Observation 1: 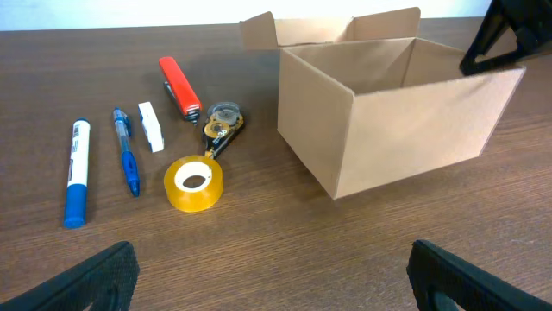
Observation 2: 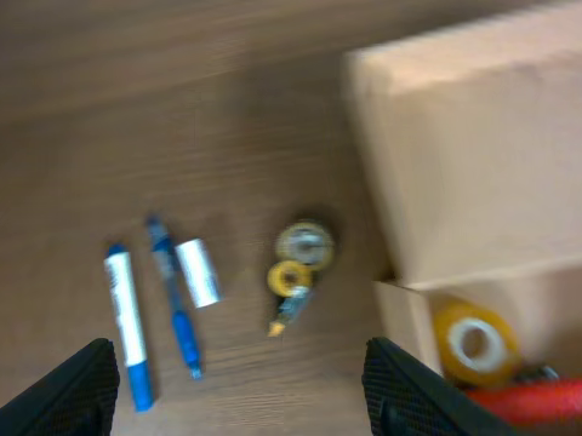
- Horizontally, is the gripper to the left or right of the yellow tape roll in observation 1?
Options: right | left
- right
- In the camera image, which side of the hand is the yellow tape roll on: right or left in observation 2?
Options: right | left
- right
